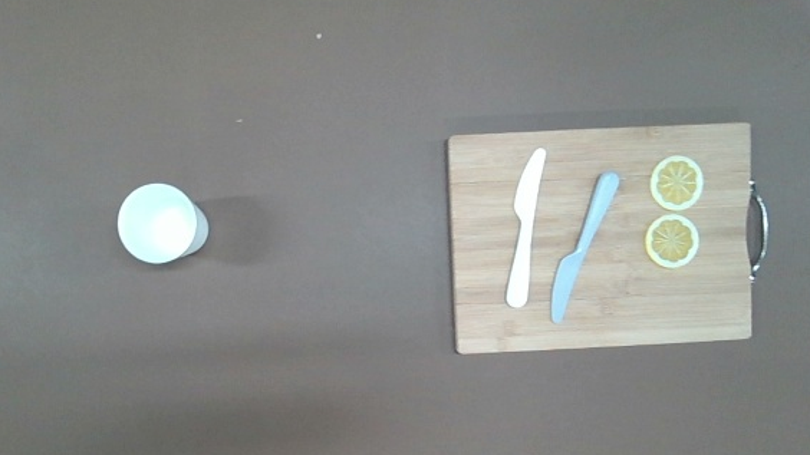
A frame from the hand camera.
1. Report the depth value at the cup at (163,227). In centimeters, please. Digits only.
56.4
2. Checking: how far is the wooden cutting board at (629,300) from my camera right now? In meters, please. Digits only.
0.613
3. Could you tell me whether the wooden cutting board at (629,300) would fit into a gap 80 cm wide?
yes
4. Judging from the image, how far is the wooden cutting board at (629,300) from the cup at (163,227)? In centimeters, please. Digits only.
50.6
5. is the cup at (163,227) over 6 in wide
no
